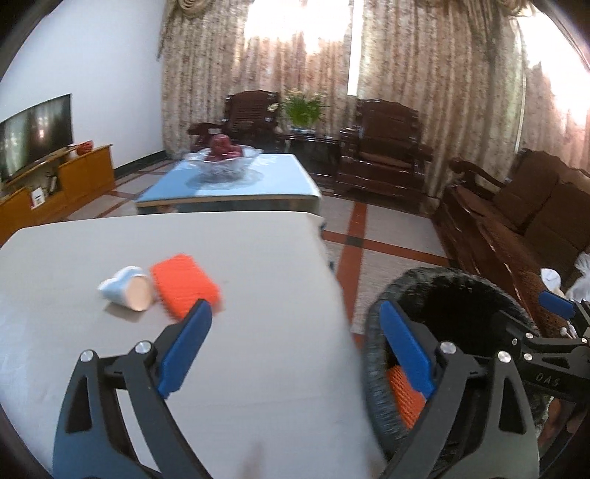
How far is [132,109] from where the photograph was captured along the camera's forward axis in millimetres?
2327

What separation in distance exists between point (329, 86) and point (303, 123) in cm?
77.0

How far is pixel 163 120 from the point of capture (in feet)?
9.897

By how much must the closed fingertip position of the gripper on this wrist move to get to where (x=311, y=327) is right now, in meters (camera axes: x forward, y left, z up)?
(0.132, -0.018, -0.070)

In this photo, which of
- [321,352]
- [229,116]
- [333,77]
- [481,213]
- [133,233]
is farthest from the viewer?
[229,116]

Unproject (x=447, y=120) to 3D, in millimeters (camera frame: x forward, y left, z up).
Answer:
(1966, -1789, 1442)

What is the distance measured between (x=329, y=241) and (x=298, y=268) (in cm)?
104.1

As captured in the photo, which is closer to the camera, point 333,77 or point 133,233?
point 133,233

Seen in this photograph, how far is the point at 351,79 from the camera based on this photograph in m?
2.097

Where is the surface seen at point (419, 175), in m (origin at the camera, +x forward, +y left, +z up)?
(1.701, -1.057, 0.575)

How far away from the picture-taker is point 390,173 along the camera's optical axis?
179.0cm

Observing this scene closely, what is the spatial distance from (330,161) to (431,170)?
1307mm

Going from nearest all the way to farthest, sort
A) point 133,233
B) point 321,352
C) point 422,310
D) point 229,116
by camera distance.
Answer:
point 321,352, point 422,310, point 133,233, point 229,116

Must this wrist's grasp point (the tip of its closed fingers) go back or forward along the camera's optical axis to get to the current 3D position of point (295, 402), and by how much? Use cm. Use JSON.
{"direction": "forward", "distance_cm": 5.0}

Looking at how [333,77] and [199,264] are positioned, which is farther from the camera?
[333,77]

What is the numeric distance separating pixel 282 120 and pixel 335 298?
2739 mm

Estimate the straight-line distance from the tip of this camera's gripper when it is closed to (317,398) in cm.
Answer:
13.4

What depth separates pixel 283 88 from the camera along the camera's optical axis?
2343 mm

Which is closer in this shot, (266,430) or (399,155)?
(266,430)

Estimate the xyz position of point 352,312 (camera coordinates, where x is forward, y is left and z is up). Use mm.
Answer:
(916, -235, -299)

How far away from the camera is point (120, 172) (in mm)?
2508

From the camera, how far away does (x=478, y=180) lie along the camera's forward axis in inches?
57.50

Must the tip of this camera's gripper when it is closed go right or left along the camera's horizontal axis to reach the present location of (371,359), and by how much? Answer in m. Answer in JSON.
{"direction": "right", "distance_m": 0.073}

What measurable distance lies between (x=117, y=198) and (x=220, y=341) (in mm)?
2610

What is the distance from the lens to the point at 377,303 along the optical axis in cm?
26.1

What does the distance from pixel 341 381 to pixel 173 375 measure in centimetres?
19.4

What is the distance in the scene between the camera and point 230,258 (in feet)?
1.201
